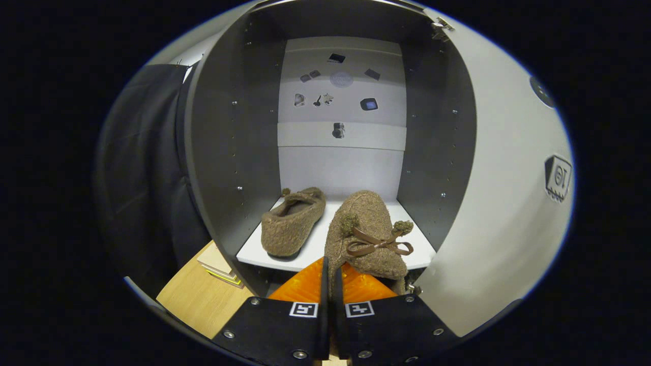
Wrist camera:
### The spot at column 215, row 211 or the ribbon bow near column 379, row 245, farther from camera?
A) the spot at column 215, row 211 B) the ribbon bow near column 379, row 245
A) the spot at column 215, row 211

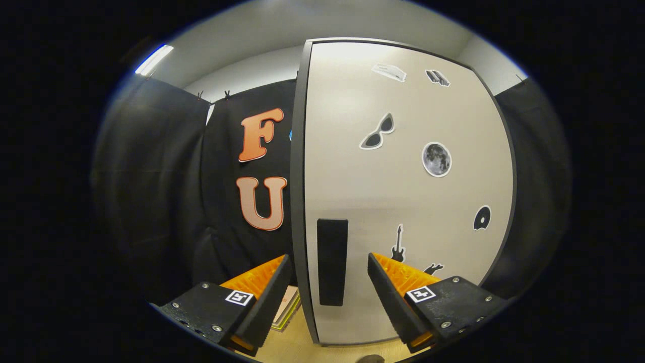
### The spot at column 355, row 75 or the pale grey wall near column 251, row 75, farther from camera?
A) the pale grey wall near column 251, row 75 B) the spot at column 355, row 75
A) the pale grey wall near column 251, row 75

